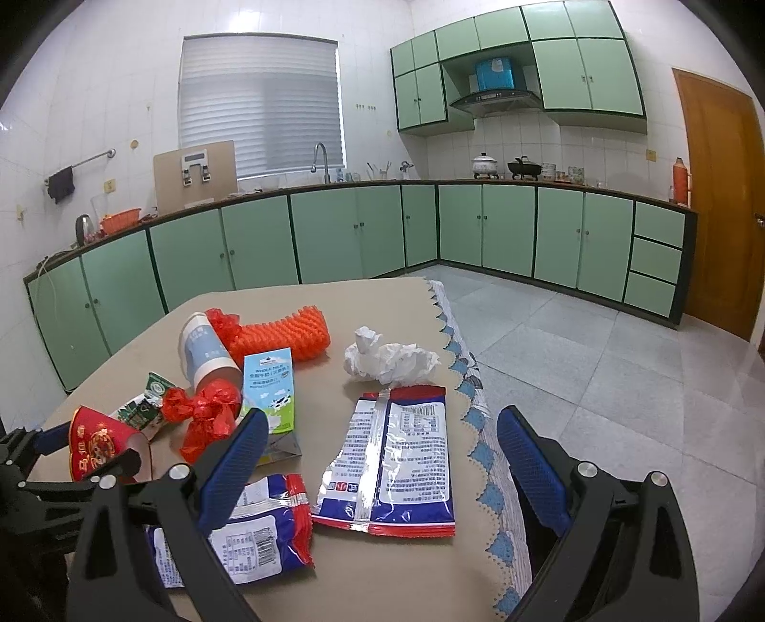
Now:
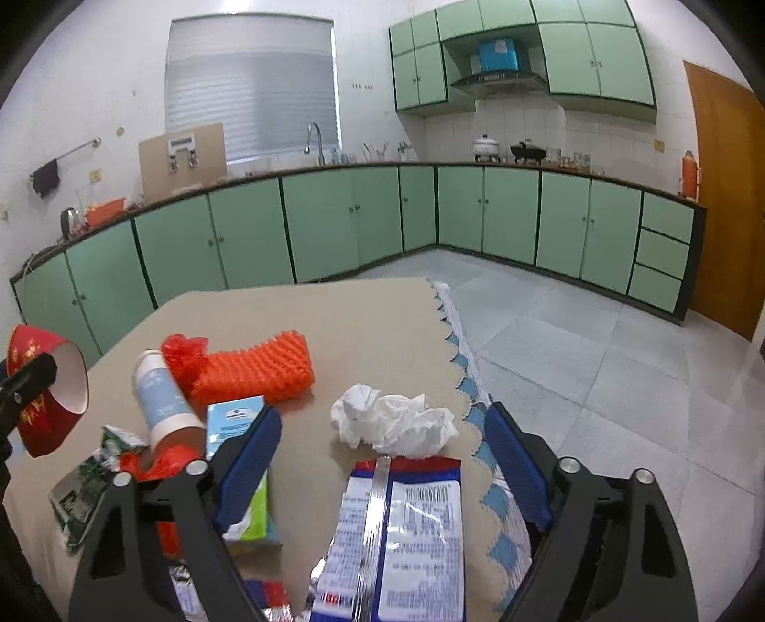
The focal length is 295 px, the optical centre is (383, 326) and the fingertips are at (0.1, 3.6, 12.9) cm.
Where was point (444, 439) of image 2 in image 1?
[430, 367]
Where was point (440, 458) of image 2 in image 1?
[429, 386]
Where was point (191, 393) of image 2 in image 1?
[229, 347]
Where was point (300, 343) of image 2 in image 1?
[319, 315]
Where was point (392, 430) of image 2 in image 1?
[391, 359]
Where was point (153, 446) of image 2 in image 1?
[196, 383]
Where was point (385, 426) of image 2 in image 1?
[386, 359]
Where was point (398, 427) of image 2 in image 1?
[395, 357]
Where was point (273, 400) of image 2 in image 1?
[295, 359]
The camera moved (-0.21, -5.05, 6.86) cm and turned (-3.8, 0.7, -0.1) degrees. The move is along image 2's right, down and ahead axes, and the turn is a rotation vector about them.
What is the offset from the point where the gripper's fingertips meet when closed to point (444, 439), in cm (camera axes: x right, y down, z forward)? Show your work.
Same point in image 1: (430, 367)
Lens distortion: too large to triangulate
Depth by eye ≈ 16.4 cm
Right of the camera ≈ 3.6 cm
Down from the camera ≈ 6.8 cm
From the fingertips = (right, down, depth) - fingertips = (3.6, 6.8, 16.4) - (0.1, 3.6, 12.9) = (3.5, 3.2, 3.5) cm
If I closed now, would that point be between the fingertips? no
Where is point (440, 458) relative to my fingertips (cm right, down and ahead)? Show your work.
Same point in image 1: (429, 386)
Lens distortion: too large to triangulate
Depth by eye ≈ 17.6 cm
Right of the camera ≈ 3.7 cm
Down from the camera ≈ 8.6 cm
From the fingertips = (right, down, depth) - fingertips = (3.7, 8.6, 17.6) - (0.1, 3.6, 12.9) = (3.6, 5.0, 4.7) cm
If I closed now, would that point be between the fingertips? no
